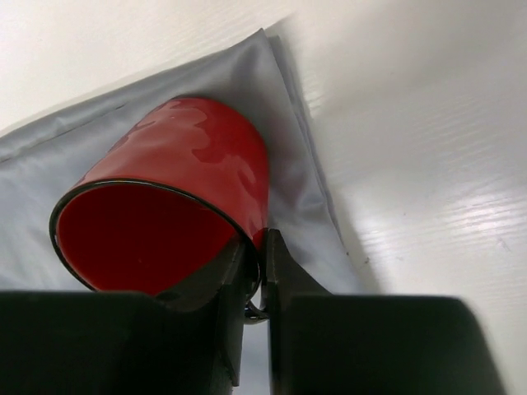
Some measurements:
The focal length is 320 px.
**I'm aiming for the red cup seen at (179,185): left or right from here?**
left

